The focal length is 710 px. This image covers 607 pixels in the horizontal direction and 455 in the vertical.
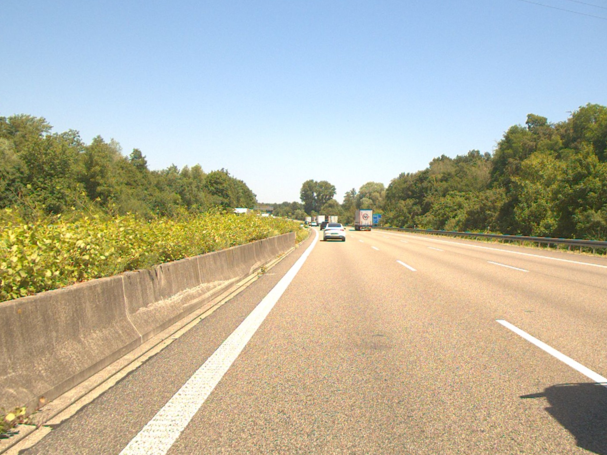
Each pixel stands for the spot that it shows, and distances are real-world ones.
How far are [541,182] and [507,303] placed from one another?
54.9m

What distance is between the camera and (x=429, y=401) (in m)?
6.15

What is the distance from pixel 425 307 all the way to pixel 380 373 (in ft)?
18.8

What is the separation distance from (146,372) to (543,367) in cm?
420

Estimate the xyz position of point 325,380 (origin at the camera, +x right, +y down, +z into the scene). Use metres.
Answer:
(0.22, 1.44, 7.03)

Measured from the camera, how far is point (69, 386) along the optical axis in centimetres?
653

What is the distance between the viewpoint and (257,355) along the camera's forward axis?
8.38 metres

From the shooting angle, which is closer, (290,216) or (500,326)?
(500,326)

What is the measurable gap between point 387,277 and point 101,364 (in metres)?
13.6

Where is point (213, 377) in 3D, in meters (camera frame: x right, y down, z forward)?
(-0.89, 1.42, 7.18)

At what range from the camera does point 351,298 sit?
1465cm

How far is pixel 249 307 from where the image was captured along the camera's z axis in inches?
514

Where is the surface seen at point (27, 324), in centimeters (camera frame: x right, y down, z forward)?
(-232, 78, 620)

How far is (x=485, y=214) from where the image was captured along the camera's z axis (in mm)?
77822

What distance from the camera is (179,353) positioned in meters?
8.50

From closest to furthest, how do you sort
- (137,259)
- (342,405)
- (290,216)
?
(342,405), (137,259), (290,216)

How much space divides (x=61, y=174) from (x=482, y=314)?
6098 centimetres

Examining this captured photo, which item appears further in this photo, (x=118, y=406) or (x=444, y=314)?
(x=444, y=314)

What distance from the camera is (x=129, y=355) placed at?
27.6 ft

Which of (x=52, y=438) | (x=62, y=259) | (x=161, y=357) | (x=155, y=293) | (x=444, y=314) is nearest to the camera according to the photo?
(x=52, y=438)

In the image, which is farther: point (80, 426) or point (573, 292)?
point (573, 292)

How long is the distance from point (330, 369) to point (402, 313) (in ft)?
15.9

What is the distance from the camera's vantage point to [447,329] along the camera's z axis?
1030cm
